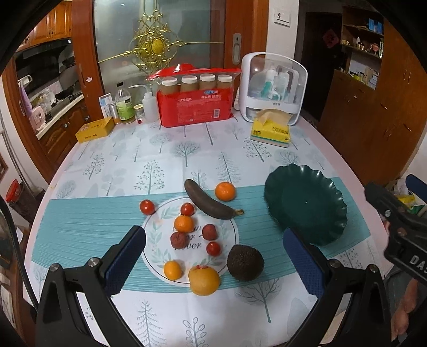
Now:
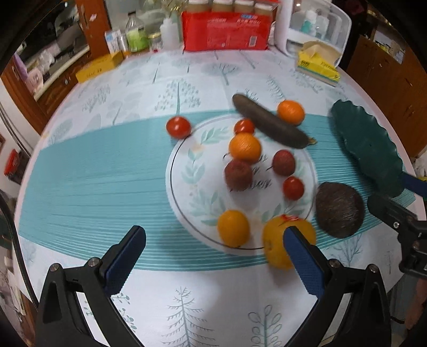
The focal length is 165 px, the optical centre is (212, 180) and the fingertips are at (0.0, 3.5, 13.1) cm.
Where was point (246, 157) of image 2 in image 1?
[182, 230]
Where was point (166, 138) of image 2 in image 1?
[140, 213]
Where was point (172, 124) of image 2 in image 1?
[143, 205]
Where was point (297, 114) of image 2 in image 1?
[228, 193]
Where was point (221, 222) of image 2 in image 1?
[165, 266]
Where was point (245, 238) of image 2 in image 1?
[177, 276]
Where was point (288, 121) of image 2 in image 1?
[222, 199]
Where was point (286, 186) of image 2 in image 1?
[208, 248]
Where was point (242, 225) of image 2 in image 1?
[175, 268]
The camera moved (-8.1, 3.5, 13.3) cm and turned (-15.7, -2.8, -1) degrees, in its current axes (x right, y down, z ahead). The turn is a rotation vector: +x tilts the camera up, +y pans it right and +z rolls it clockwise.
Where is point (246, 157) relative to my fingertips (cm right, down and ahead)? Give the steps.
Same point in image 1: (182, 230)
Lens distortion: too large to triangulate
Depth: about 18.2 cm
Right of the camera: about 3.9 cm
Down from the camera: about -2.7 cm
From the fingertips = (right, down, depth) - fingertips = (3.9, -2.7, 18.2) - (0.0, 3.5, 13.1) = (3.9, -6.2, 5.1) cm
Between the fingers? no
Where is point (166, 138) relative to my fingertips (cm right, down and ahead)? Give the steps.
Same point in image 1: (140, 213)
Lens distortion: too large to triangulate
Depth: about 23.0 cm
Right of the camera: about -6.7 cm
Down from the camera: about -6.2 cm
From the fingertips = (right, down, depth) - fingertips = (-6.7, -6.2, 23.0) - (0.0, 3.5, 13.1) = (-6.7, -9.7, 9.9) cm
Between the fingers? no
